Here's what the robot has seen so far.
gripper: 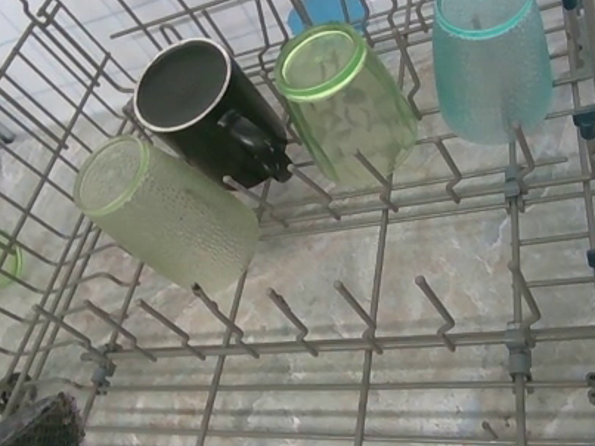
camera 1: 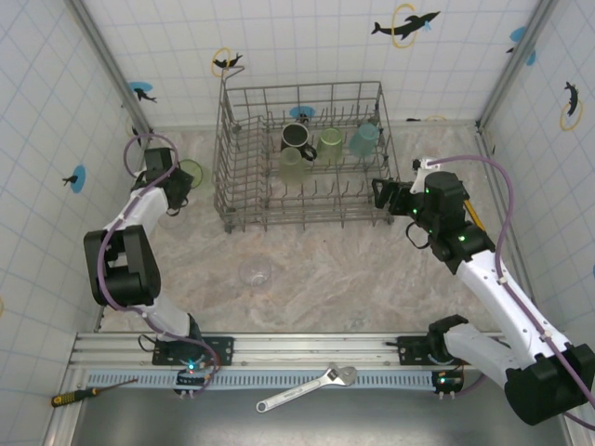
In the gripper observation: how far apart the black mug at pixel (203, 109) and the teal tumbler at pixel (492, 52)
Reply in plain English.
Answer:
It's about 19.6cm.
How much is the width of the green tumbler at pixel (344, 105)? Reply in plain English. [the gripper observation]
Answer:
Looks like 7.4cm.
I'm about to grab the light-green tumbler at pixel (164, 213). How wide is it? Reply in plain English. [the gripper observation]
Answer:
Roughly 7.0cm.
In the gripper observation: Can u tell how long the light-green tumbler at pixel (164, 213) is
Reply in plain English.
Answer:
I'd say 13.0cm.
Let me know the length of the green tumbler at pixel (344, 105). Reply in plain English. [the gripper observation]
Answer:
It's 11.7cm long.
